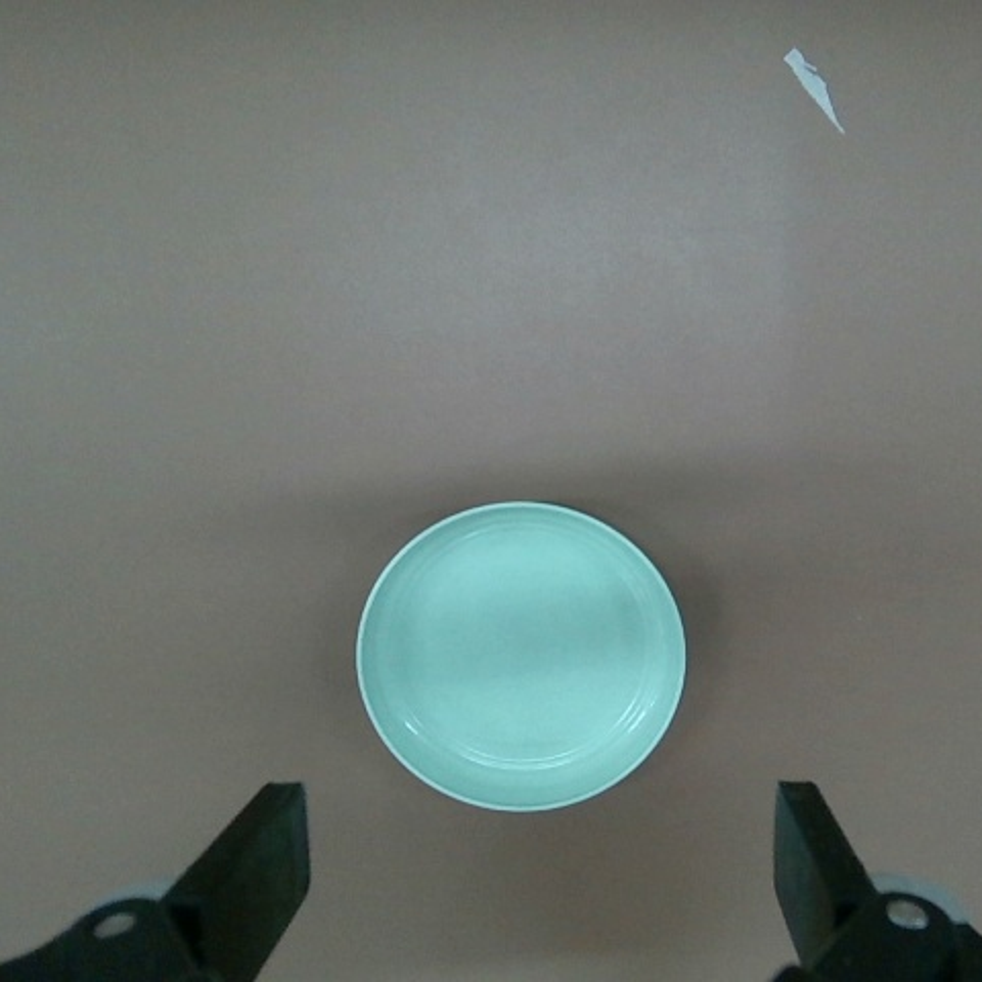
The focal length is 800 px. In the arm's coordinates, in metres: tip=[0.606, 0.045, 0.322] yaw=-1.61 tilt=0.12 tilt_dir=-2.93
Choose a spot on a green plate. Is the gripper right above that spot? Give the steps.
Green plate: at (520, 655)
Where the gripper would land: (559, 492)
Gap right in the image ≈ -0.028 m
Gap up in the image ≈ -0.102 m
Image right, in the arm's axes = (cos(yaw), sin(yaw)) = (cos(-1.61), sin(-1.61)) = (-0.039, -0.999)
Image up, in the arm's axes = (-sin(yaw), cos(yaw)) = (0.999, -0.039)
Move = gap right × image right + gap up × image up = -0.028 × (-0.039, -0.999) + (-0.102) × (0.999, -0.039) = (-0.101, 0.032) m
Target = tip + move = (0.606, 0.045) + (-0.101, 0.032) = (0.505, 0.077) m
Length of the move = √((-0.101)² + 0.032²) = 0.106 m
Lined up (within 0.02 m)? 0.106 ≥ 0.02, so no
